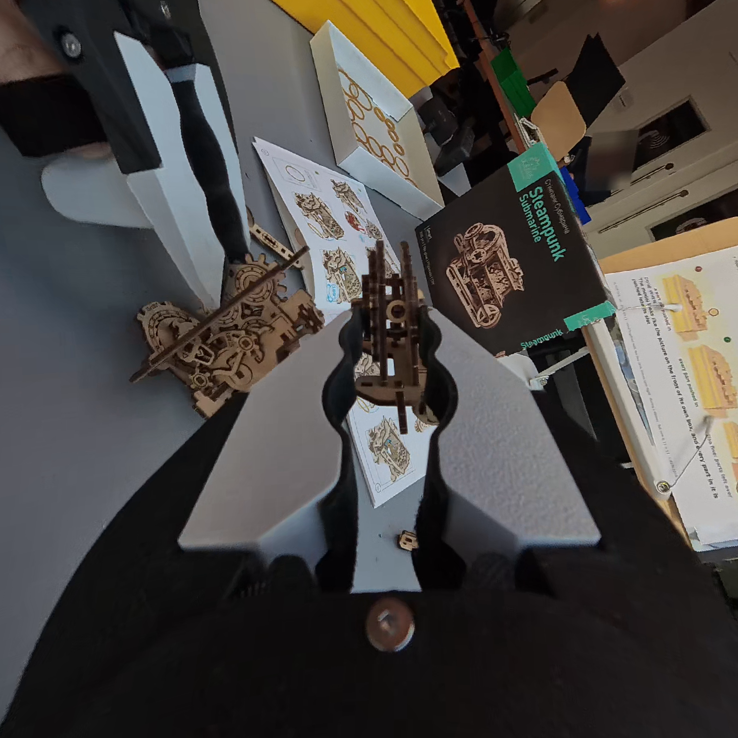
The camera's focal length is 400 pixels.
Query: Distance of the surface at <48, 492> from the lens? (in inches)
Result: 6.5 in.
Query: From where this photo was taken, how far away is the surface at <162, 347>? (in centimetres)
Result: 20.6 cm.
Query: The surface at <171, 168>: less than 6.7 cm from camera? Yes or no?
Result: No.
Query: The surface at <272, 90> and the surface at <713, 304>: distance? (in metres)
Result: 0.511 m.
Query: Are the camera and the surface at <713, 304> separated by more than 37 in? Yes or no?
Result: No.
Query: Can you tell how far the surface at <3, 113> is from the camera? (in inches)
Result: 5.4 in.
